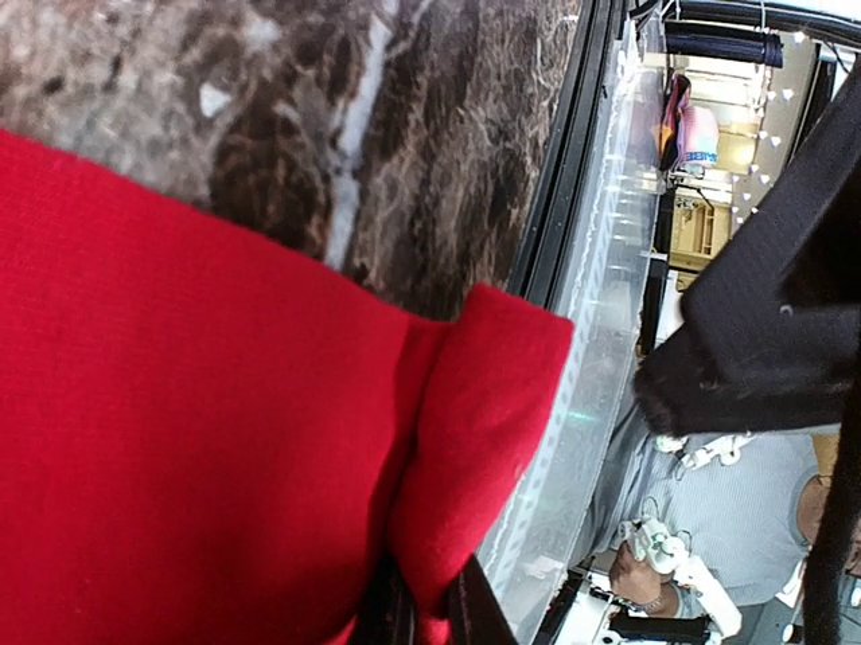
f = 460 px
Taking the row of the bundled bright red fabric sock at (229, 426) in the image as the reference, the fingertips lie below it.
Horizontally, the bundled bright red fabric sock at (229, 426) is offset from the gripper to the left.
